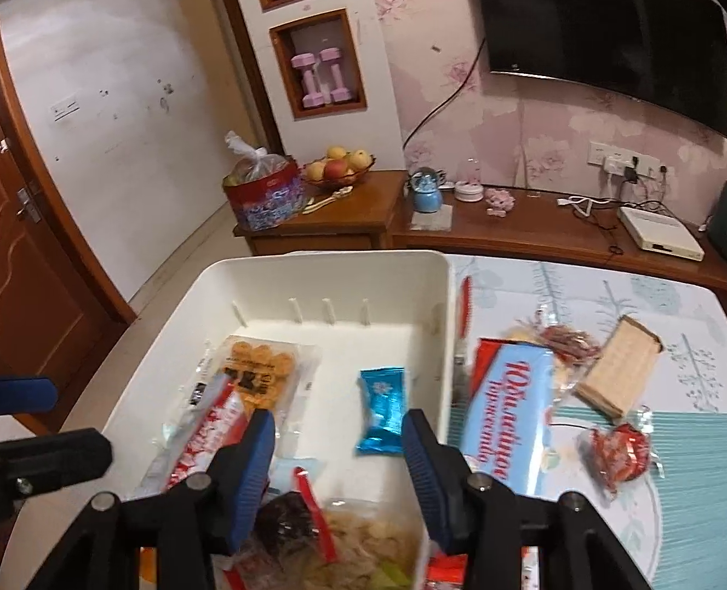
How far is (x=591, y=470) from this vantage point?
0.191 metres

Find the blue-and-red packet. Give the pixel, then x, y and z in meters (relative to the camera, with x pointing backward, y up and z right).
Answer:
(511,406), at (-0.191, -0.069, 0.096)

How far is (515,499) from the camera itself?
64 mm

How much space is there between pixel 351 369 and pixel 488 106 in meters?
1.133

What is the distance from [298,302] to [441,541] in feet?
0.990

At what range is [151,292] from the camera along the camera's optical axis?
1.716m

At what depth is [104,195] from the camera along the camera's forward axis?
4.417ft

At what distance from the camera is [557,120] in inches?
37.40

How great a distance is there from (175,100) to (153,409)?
226.7 cm

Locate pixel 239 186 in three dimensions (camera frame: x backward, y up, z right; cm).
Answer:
(-87.1, 31.6, -34.3)

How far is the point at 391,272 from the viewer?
300mm

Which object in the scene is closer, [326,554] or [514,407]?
[326,554]

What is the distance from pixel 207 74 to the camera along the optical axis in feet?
6.246

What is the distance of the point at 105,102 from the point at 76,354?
4.704ft

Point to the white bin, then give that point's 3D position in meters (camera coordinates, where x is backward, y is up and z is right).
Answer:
[315, 270], at (-0.316, 0.024, -0.045)

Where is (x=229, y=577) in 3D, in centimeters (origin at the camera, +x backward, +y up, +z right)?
(-14.5, -18.1, -8.4)

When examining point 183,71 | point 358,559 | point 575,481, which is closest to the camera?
point 358,559

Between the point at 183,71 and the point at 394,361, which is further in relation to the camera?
the point at 183,71

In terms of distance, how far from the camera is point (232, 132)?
837mm
